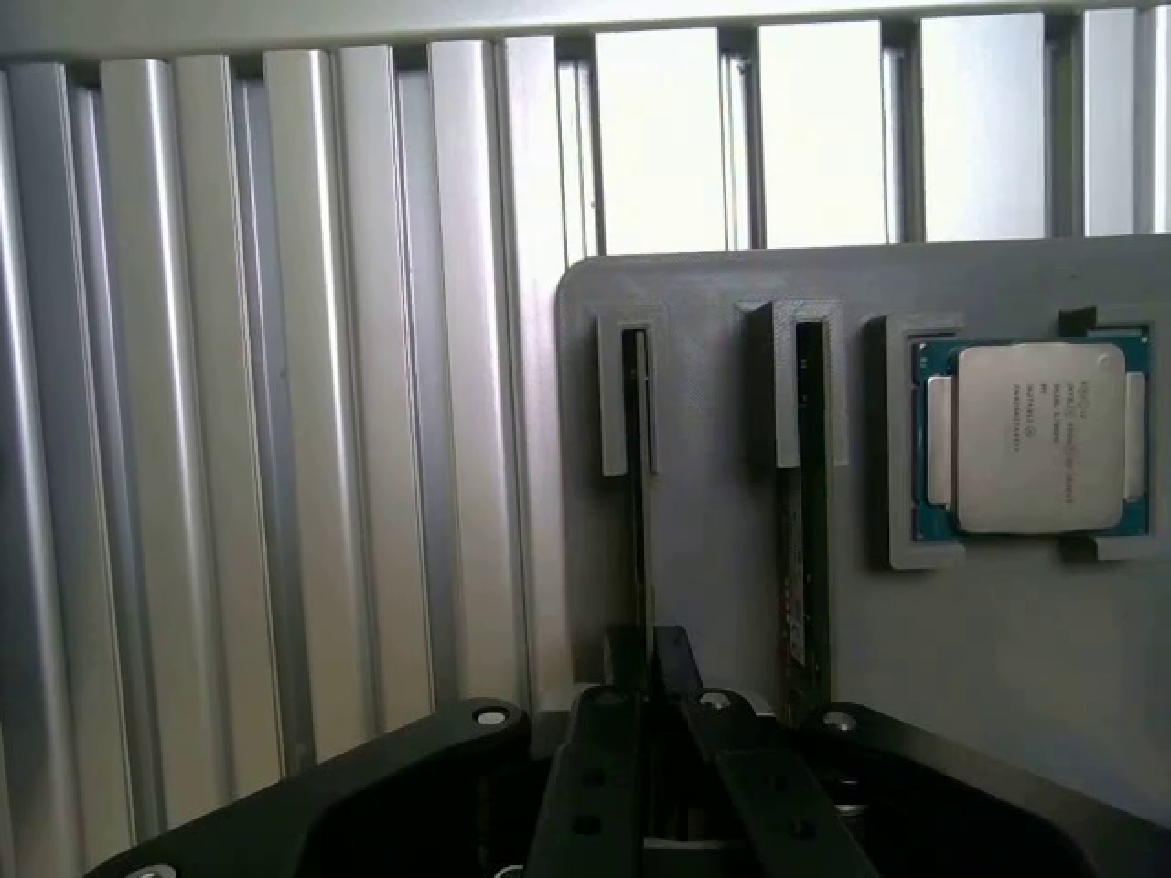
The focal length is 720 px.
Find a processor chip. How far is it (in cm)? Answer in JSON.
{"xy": [1034, 436], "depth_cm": 15.5}
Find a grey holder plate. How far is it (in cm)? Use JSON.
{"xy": [714, 604], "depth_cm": 17.2}
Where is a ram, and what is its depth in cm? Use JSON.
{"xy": [635, 467], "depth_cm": 15.7}
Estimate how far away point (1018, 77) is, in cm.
17.4
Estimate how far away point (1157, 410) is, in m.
0.157
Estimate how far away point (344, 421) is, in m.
0.180
